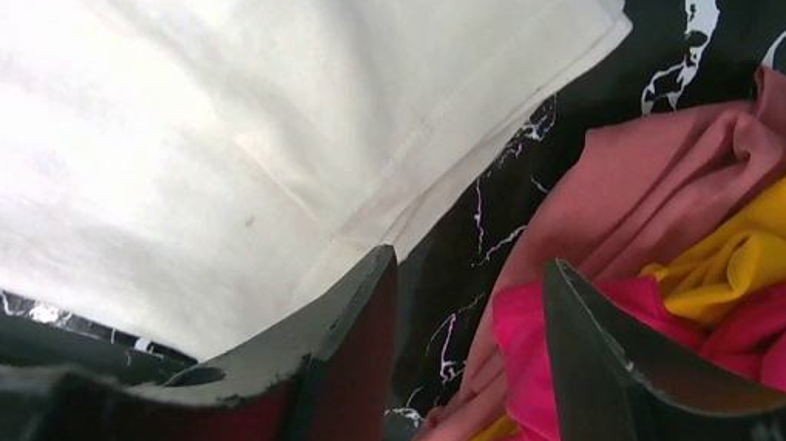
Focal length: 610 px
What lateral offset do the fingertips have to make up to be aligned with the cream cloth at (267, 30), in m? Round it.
left: 0.06

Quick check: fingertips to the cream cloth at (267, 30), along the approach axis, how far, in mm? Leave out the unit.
78

